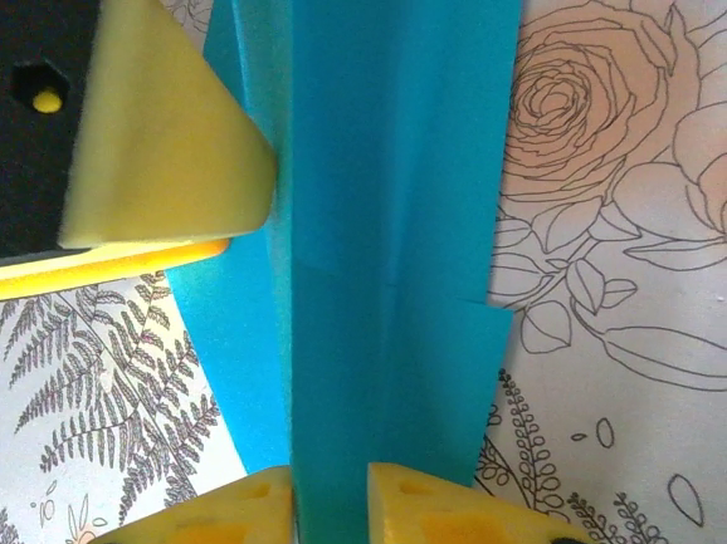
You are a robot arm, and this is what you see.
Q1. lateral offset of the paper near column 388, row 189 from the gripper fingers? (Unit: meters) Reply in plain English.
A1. The lateral offset of the paper near column 388, row 189 from the gripper fingertips is 0.010 m to the right.

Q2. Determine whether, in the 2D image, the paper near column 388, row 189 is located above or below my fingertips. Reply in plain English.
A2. The paper near column 388, row 189 appears above the fingertips in the 2D image.

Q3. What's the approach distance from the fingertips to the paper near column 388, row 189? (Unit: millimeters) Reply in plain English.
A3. The paper near column 388, row 189 lies ahead of the gripper tips, along the gripper axis, by 24 mm.

